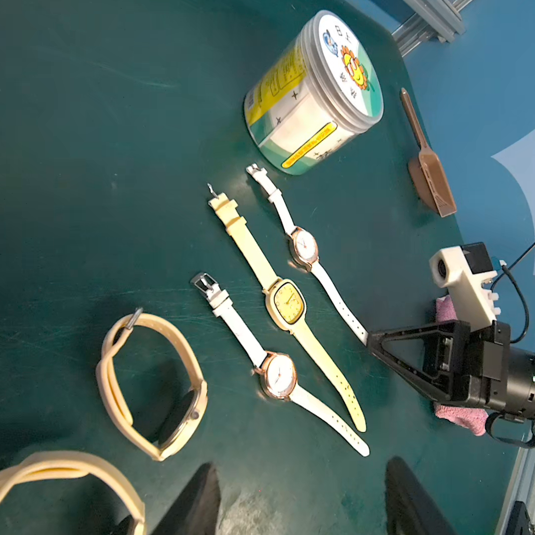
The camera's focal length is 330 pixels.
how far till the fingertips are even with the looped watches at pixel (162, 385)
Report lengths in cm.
Approx. 8.0 cm.
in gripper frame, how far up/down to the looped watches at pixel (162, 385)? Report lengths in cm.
4.8 cm down.
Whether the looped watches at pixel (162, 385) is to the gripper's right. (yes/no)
no
